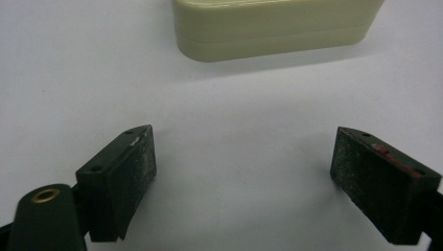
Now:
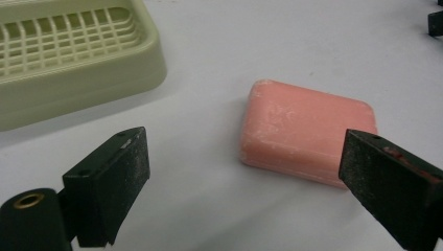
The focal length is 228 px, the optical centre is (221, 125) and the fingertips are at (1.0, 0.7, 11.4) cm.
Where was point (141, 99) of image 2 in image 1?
[339, 54]
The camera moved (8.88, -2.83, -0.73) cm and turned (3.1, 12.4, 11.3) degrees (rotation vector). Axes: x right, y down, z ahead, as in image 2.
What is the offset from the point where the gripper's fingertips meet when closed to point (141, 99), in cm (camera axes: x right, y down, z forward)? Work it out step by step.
Match in image 1: (339, 54)
Lens distortion: small
Corrected for the turn = (339, 54) rotated by (-3.1, -12.4, -11.3) degrees = (268, 57)
Disparity in x = 268 − 141 = 127 px
Pixels from centre = 268 − 221 = 47 px
Depth = (focal length × move right − pixels from centre × move ahead) ÷ disparity = (228 × 8.88 − 47 × (-0.73)) ÷ 127 = (2024.64 − (-34.31)) ÷ 127 = 2058.95 ÷ 127 = 16.2 cm
Right of the camera = (x − centre x) × depth ÷ focal length = (141 − 221) × 16.2 ÷ 228 = -5.7 cm
Down from the camera = (y − centre y) × depth ÷ focal length = (99 − 125) × 16.2 ÷ 228 = -1.8 cm
From the fingertips = (right, down, depth) − fingertips = (-5.7, -1.8, 16.2) − (1.0, 0.7, 11.4) = (-6.7, -2.5, 4.8) cm
Is that point where the fingertips would close? no
